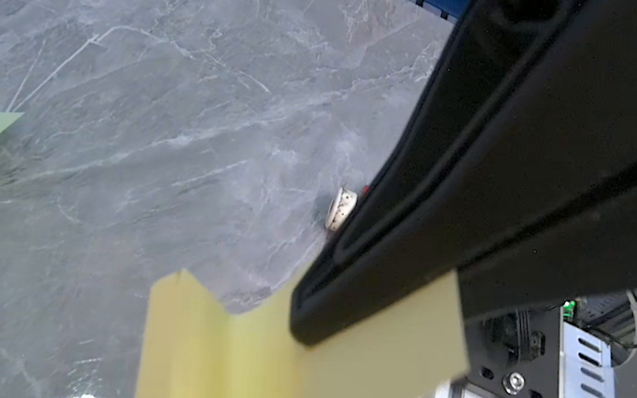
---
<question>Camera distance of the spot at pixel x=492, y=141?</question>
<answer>6.6 centimeters</answer>
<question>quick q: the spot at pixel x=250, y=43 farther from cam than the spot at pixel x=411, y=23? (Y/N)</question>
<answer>N</answer>
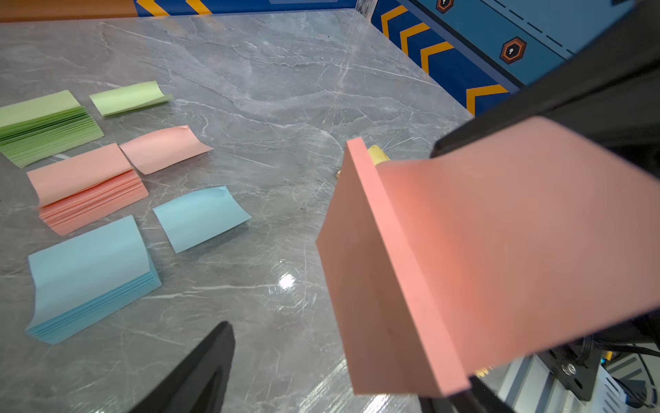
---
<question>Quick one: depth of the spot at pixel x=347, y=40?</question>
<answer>55.2 centimeters</answer>
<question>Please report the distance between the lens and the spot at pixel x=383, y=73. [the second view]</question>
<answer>52.1 centimeters</answer>
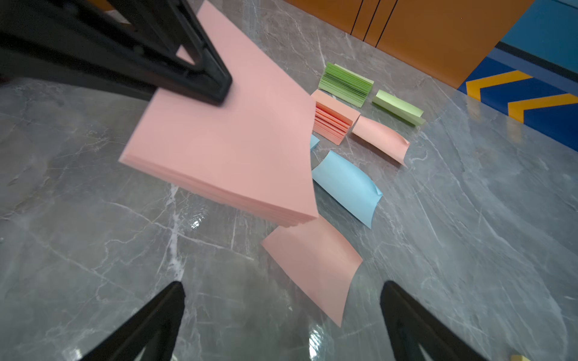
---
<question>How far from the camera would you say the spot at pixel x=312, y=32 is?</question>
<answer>45.5 centimeters</answer>
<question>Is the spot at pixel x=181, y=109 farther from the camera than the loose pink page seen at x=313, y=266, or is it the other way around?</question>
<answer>The loose pink page seen at x=313, y=266</answer>
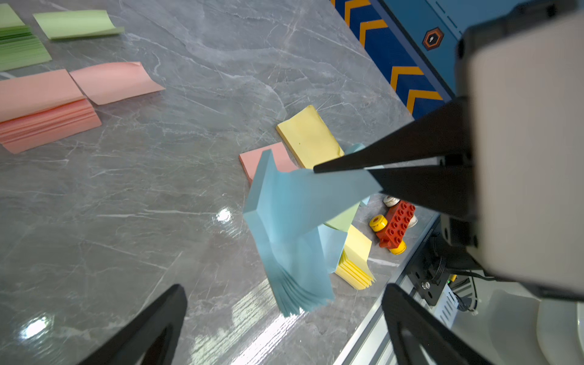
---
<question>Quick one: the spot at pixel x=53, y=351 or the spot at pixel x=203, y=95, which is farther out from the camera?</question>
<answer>The spot at pixel x=203, y=95</answer>
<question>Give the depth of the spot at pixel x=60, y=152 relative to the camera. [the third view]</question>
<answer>20.1 centimeters</answer>
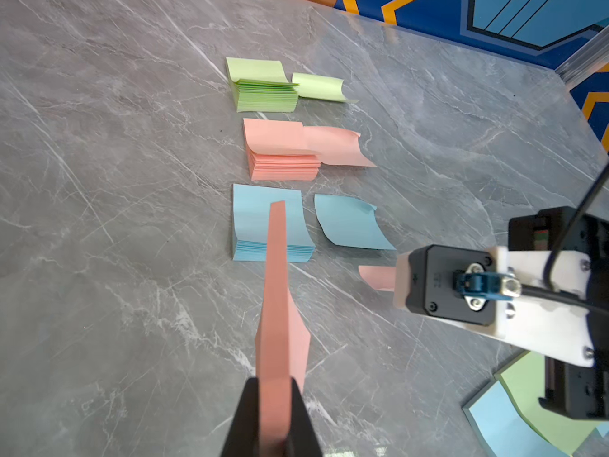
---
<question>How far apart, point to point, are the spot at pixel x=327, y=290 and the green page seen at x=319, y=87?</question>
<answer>25.9 centimeters</answer>
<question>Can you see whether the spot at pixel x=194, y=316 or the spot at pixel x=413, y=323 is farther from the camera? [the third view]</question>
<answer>The spot at pixel x=194, y=316</answer>
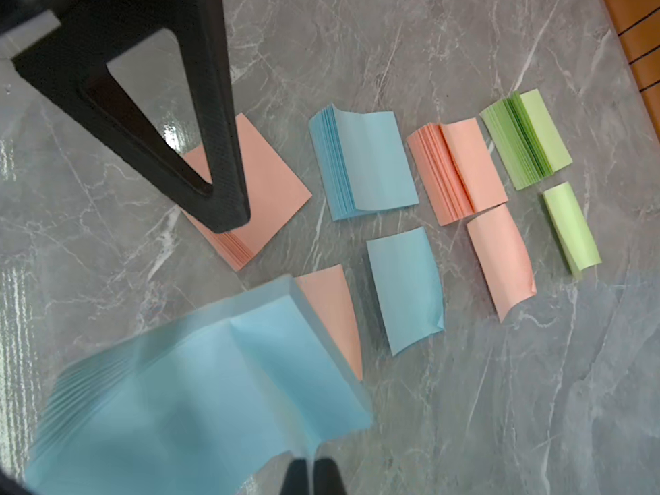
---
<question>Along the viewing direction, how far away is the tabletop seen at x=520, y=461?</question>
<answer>36.4 centimeters</answer>
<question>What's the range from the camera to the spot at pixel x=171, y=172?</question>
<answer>14.1 centimeters</answer>
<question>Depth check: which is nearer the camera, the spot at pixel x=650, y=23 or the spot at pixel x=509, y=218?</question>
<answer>The spot at pixel x=509, y=218</answer>
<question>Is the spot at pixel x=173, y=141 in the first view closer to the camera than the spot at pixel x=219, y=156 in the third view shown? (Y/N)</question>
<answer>N</answer>
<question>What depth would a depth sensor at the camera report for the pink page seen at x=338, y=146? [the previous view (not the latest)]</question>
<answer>39.4 centimeters</answer>
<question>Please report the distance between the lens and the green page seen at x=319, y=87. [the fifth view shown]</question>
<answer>41.3 centimeters</answer>
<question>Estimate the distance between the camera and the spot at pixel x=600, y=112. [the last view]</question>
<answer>49.9 centimeters</answer>
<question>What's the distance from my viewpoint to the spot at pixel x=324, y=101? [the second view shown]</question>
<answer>41.5 centimeters</answer>
